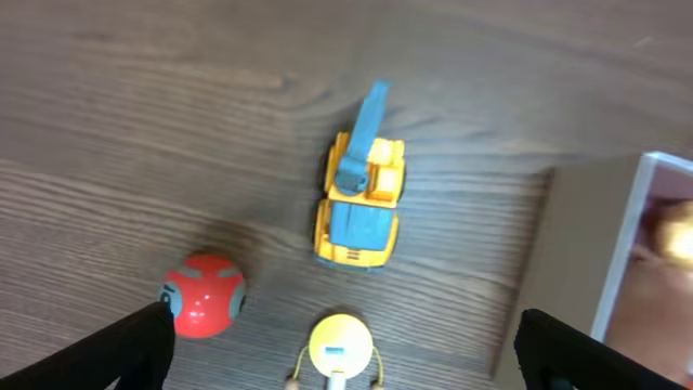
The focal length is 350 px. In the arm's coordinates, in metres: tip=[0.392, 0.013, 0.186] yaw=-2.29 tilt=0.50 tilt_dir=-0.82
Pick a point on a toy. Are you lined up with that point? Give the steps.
Toy: at (357, 220)
Spot straight below the gripper: (334, 254)
Error right in the image ≈ 0.014 m
Error up in the image ≈ 0.024 m
Image right, in the arm's axes = (cos(yaw), sin(yaw)) = (cos(-2.29), sin(-2.29)) = (-0.659, -0.752)
Image up, in the arm's axes = (-sin(yaw), cos(yaw)) = (0.752, -0.659)
Move = error right × image right + error up × image up = 0.014 × (-0.659, -0.752) + 0.024 × (0.752, -0.659) = (0.009, -0.026) m
Target = tip + move = (0.392, 0.013) + (0.009, -0.026) = (0.401, -0.013) m
Distance to move = √(0.009² + (-0.026)²) = 0.028 m
Lined up (within 0.02 m)? 0.028 ≥ 0.02, so no
